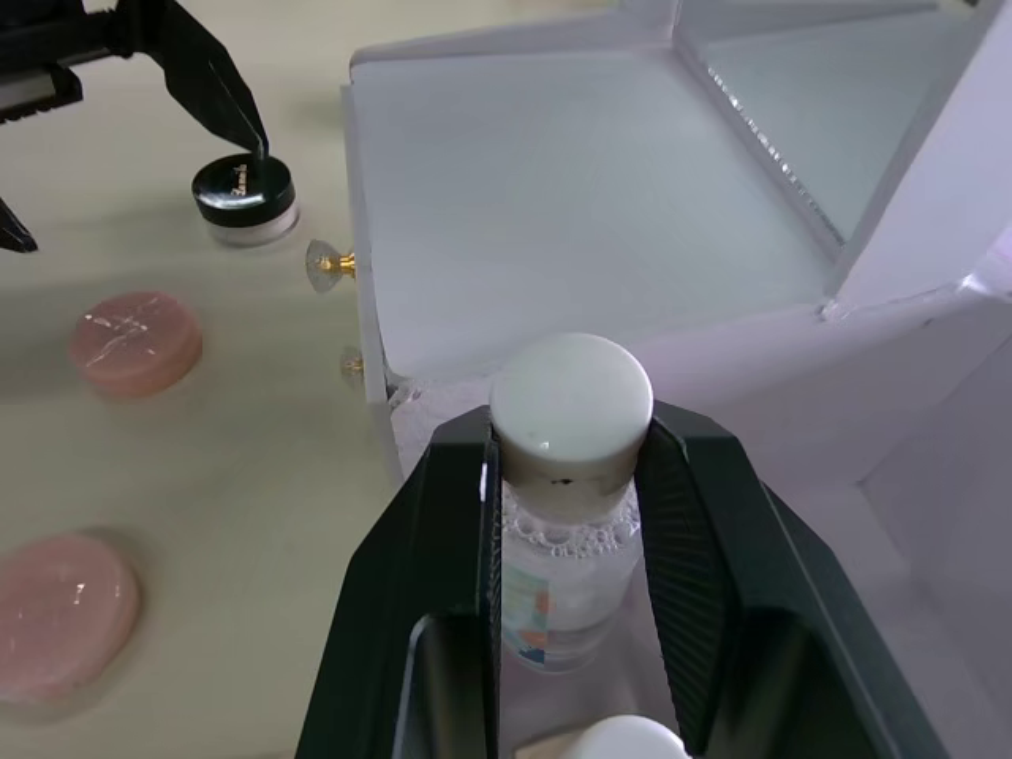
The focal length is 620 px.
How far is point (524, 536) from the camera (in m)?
0.109
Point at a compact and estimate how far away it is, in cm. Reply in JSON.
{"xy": [244, 196], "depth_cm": 33.1}
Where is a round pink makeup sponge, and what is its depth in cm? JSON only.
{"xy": [68, 589], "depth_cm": 22.1}
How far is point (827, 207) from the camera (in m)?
0.179
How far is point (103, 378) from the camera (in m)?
0.272
